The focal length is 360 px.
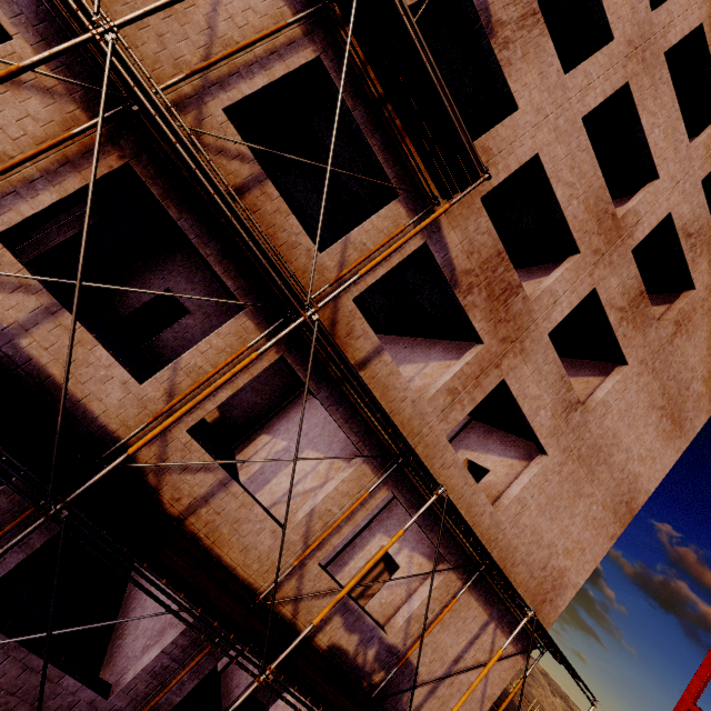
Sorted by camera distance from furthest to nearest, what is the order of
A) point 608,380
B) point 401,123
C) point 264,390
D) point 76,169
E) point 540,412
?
1. point 264,390
2. point 608,380
3. point 540,412
4. point 401,123
5. point 76,169

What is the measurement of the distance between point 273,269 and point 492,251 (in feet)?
18.4

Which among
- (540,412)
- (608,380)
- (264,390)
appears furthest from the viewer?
(264,390)

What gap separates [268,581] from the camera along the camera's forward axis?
7.22 meters

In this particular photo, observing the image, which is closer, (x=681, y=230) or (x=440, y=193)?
(x=440, y=193)

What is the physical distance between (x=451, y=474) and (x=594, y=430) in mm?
5157

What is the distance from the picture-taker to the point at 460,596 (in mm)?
8844

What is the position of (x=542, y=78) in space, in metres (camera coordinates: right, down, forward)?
(4.56, -6.76, 8.66)

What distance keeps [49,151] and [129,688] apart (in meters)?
9.16

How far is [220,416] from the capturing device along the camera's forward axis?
1421 cm

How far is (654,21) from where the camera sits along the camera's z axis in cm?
995

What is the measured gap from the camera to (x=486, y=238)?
27.8 ft

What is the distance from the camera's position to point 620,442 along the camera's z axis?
11078 millimetres

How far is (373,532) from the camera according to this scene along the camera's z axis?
12008 mm

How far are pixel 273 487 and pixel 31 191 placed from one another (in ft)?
26.7

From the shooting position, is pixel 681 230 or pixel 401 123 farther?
pixel 681 230

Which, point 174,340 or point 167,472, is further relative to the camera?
point 174,340

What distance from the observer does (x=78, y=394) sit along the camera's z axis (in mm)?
5746

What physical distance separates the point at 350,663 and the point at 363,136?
1152cm

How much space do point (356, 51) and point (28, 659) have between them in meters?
12.0

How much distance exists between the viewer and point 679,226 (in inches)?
441

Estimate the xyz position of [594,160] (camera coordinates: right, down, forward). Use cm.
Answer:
(645, -525, 957)

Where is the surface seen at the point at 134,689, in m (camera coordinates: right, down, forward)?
(-4.01, 6.07, 6.46)
